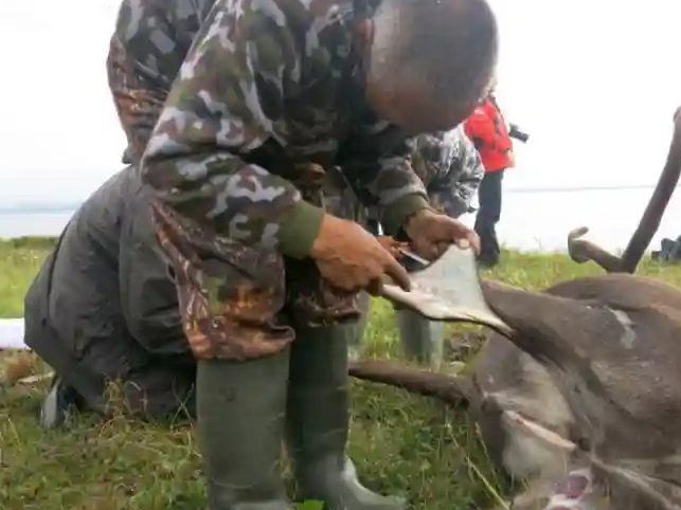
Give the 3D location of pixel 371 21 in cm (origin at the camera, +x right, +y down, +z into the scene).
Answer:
(5, -39, 181)

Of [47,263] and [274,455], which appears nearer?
[274,455]

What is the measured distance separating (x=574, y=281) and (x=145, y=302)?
117cm

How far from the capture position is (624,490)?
1942mm

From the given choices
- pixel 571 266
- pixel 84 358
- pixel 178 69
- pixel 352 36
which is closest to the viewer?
pixel 352 36

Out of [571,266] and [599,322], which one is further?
[571,266]

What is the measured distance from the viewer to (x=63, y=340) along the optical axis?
3.08 meters

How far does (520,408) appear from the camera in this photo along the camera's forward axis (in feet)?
7.67

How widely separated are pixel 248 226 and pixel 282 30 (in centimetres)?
33

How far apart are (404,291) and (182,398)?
1.27 m

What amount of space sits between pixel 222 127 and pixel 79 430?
4.42ft

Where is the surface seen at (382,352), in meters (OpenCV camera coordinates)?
(0.15, 0.34, 3.76)

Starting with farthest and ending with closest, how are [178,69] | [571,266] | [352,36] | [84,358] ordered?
[571,266] → [84,358] → [178,69] → [352,36]

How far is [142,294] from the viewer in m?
2.92

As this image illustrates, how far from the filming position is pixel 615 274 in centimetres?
242

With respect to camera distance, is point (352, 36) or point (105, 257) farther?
point (105, 257)

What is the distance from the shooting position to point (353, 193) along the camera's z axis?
90.3 inches

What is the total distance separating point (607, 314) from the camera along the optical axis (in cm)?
222

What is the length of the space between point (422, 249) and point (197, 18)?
0.65 metres

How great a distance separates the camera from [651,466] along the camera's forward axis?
1.97 m

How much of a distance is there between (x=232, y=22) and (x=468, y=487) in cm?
114

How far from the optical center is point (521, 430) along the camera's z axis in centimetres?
229

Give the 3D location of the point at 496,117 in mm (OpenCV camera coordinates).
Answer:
(848, -747, 5880)
